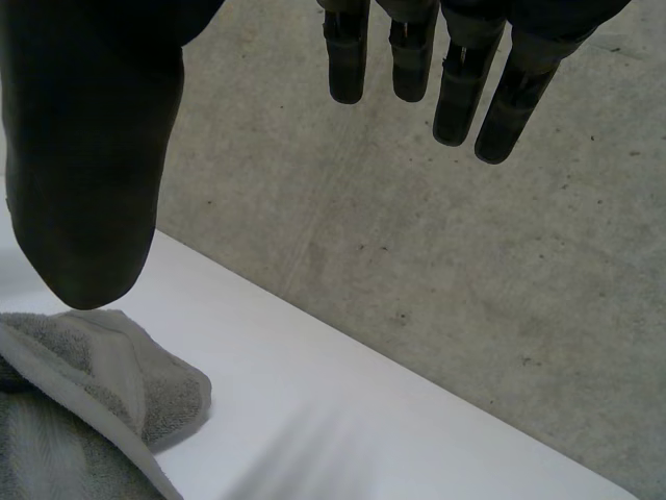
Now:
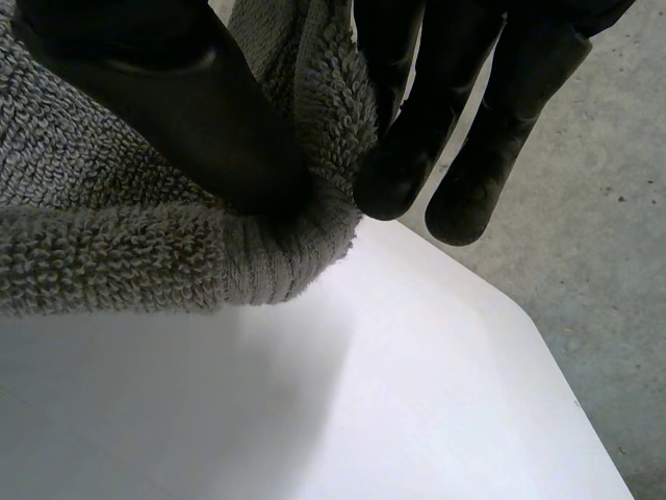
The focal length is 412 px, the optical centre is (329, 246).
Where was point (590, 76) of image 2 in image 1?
[654, 270]
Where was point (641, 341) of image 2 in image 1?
out of view
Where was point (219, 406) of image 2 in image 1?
out of view
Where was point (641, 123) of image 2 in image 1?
out of view
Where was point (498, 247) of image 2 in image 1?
[602, 436]
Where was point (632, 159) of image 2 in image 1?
out of view
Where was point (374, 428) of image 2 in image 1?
out of view
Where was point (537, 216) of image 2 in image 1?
[637, 403]
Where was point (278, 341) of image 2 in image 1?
out of view
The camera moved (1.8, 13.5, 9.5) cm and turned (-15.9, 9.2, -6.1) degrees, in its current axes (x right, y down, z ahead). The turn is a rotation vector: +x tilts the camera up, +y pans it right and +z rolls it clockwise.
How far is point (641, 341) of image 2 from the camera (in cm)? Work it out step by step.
Same point in image 1: out of view, so can't triangulate
Depth by eye ~ 64.1 cm
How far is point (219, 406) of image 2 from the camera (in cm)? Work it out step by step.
Same point in image 1: out of view, so can't triangulate
Depth by eye ~ 17.3 cm
